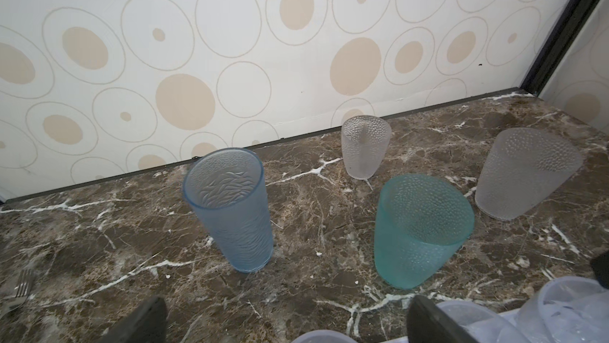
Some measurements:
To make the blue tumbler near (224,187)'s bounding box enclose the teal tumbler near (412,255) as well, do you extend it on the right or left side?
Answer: right
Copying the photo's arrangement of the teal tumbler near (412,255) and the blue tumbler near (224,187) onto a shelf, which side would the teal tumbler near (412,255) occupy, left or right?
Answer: right
